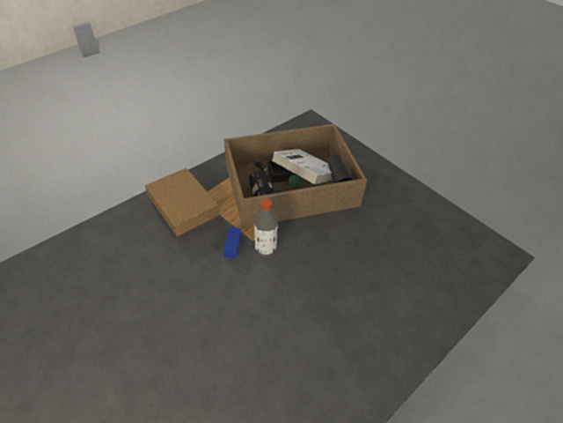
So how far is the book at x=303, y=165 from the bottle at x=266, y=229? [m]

Approximately 0.30 metres.

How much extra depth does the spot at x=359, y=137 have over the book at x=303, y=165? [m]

Approximately 1.28 metres.

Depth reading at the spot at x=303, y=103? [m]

Approximately 2.83 metres.

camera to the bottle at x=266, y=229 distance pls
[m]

Approximately 1.11 metres.

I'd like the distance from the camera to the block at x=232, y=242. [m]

Approximately 1.21 metres.

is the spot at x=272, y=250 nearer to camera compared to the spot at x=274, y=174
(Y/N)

Y.

